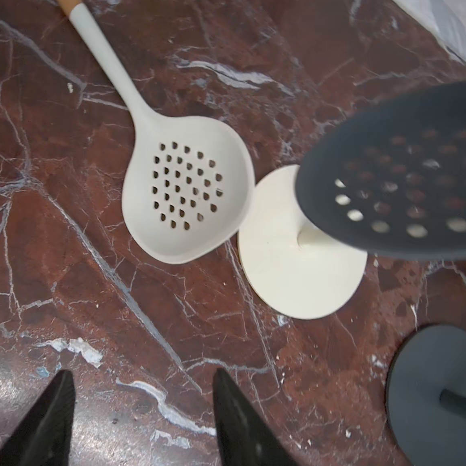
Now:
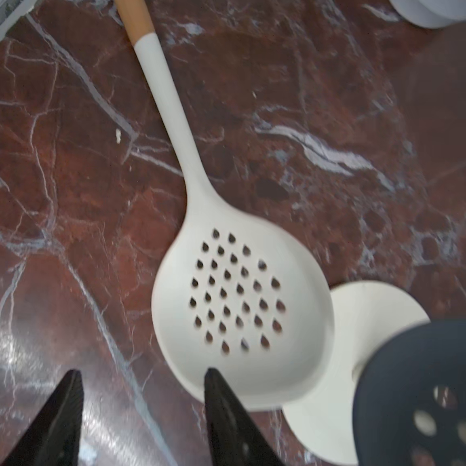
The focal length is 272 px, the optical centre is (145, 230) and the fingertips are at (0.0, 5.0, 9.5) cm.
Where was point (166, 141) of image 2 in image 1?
[109, 85]
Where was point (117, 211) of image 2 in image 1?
[80, 146]
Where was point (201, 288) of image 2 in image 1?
[160, 191]
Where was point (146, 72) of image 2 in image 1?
[82, 35]
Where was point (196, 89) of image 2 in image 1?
[125, 43]
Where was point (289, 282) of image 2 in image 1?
[221, 158]
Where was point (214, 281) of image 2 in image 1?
[168, 182]
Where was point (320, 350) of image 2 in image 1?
[246, 191]
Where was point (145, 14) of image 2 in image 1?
out of view
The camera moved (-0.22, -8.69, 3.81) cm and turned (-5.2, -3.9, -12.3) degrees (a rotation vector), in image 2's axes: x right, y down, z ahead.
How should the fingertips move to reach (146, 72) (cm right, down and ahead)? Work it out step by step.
In image 1: (82, 35)
Lens distortion: small, but non-square pixels can throw off triangulation
Depth by eye ≈ 18.7 cm
Right of the camera ≈ 0.0 cm
Down from the camera ≈ -10.2 cm
From the fingertips = (right, down, depth) − fingertips = (0.0, -10.2, 18.7) − (0.0, 5.0, 9.5) = (0.0, -15.2, 9.2) cm
Between the fingers? no
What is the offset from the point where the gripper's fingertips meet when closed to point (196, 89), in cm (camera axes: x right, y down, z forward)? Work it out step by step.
In image 1: (125, 43)
Lens distortion: small, but non-square pixels can throw off triangulation
Depth by eye ≈ 19.9 cm
Right of the camera ≈ 3.7 cm
Down from the camera ≈ -9.7 cm
From the fingertips = (right, down, depth) − fingertips = (3.7, -9.7, 19.9) − (0.0, 5.0, 9.5) = (3.7, -14.7, 10.4) cm
Between the fingers? no
